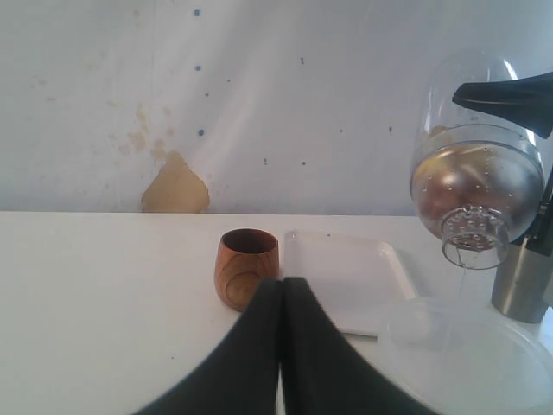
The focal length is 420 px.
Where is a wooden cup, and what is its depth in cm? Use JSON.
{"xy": [233, 284], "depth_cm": 40.0}
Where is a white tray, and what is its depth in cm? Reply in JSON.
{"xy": [356, 276], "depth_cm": 49.8}
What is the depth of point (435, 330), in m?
0.408
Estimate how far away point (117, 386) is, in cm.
31.6
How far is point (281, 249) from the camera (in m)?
0.545
